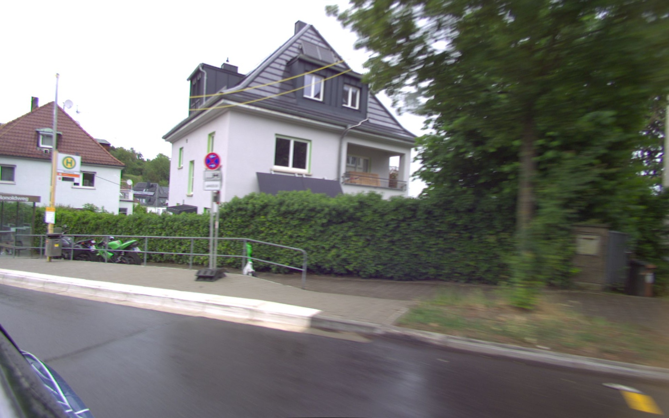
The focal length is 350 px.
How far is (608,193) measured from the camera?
8.13 m

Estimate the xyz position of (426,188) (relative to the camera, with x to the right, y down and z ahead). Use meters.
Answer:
(3.33, -0.63, 11.92)

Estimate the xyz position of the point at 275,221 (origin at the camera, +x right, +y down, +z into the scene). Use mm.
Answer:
(-1678, 414, 10776)

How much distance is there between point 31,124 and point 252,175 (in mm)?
26990

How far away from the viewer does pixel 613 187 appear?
7458mm

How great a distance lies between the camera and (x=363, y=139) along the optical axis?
15.7 metres

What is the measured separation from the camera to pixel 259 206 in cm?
1085

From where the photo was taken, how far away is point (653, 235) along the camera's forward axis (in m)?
9.79

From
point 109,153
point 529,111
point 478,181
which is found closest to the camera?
point 529,111

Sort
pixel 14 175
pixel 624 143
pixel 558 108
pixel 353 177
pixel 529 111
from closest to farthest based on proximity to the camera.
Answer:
1. pixel 558 108
2. pixel 529 111
3. pixel 624 143
4. pixel 353 177
5. pixel 14 175

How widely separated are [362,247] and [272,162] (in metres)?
5.37

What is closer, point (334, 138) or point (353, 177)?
point (334, 138)

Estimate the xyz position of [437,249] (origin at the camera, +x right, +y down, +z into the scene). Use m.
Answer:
(2.83, 1.07, 9.11)

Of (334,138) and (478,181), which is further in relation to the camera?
(334,138)

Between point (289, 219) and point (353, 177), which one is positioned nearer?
point (289, 219)

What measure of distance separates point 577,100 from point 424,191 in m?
7.51

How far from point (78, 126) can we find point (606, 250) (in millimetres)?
36592

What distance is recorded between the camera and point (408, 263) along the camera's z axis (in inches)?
366

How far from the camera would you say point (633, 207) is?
8.11 metres

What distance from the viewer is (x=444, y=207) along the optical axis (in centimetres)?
909

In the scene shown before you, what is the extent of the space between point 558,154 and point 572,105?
313cm

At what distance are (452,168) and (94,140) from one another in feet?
105

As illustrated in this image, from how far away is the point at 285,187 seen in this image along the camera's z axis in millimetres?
13046
